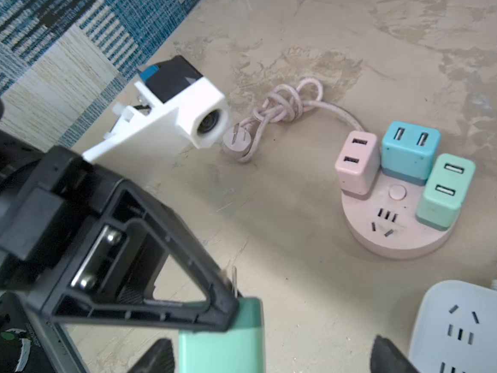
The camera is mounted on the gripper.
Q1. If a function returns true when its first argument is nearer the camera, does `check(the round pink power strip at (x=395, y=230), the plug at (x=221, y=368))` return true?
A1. no

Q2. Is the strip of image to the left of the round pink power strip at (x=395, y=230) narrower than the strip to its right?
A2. no

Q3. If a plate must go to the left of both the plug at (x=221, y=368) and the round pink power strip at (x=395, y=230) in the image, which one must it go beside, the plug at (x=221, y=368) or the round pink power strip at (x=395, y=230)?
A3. the plug

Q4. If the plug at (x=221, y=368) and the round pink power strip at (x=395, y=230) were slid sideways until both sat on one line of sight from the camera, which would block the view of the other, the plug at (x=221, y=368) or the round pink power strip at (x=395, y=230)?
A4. the plug

